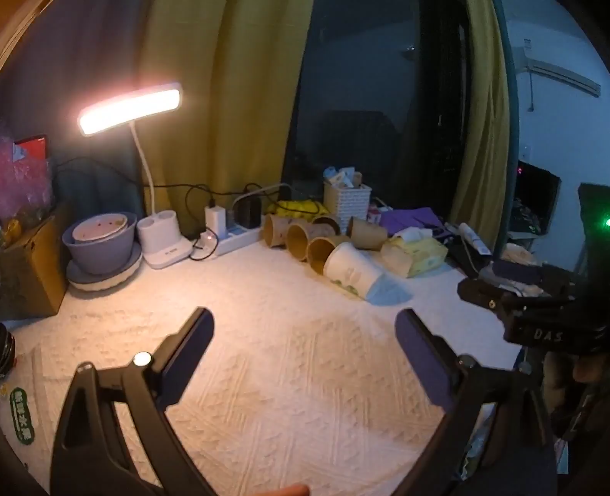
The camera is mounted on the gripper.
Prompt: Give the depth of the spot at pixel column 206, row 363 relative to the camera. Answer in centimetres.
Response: Roughly 23.6 centimetres from the viewpoint.

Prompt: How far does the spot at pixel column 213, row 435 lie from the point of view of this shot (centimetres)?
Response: Its depth is about 15.7 centimetres.

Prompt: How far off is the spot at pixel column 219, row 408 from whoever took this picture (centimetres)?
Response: It's 18.7 centimetres away.

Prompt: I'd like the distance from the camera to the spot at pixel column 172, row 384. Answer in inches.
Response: Its depth is about 2.6 inches.

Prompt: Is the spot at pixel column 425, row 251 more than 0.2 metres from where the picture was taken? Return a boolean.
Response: True

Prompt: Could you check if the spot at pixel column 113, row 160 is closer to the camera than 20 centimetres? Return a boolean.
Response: False

